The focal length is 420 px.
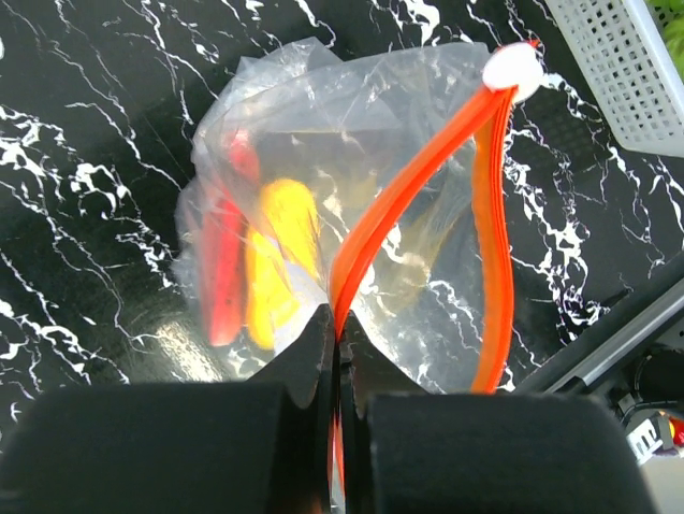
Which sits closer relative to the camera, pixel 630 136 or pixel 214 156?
pixel 214 156

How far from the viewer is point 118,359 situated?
13.53 inches

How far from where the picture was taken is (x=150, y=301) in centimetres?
34.6

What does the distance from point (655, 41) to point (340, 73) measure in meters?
0.23

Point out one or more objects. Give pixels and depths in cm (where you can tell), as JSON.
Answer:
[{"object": "zipper", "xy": [412, 160]}, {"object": "zip-top bag", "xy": [268, 128], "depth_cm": 34.8}]

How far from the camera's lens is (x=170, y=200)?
0.34 m

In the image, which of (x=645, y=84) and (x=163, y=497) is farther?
(x=645, y=84)

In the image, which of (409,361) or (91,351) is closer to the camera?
(91,351)

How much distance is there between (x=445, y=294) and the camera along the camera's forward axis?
399mm

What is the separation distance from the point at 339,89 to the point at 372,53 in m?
0.04

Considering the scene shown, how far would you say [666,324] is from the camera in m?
0.44

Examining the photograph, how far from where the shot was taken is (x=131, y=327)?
34.4 cm

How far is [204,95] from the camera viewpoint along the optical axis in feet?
1.12

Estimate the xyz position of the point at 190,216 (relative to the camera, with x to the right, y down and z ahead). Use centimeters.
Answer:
(-12.5, -3.3, 34.6)

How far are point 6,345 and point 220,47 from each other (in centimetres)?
29.2

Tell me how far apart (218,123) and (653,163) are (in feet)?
1.43

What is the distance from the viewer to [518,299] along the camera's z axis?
16.21 inches

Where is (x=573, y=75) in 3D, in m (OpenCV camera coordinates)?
(0.226, -0.177, 0.405)
